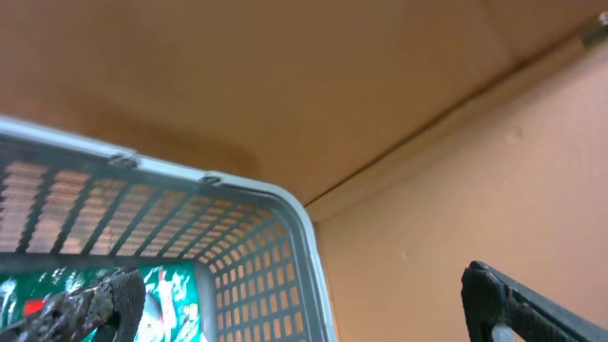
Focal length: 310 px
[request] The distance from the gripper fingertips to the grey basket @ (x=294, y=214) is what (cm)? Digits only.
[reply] 39.0
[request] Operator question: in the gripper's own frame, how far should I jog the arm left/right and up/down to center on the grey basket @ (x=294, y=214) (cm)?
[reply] left by 1.8 / down by 20.0
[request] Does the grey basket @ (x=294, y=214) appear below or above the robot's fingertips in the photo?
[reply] above
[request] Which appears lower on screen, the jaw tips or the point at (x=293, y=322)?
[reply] the point at (x=293, y=322)
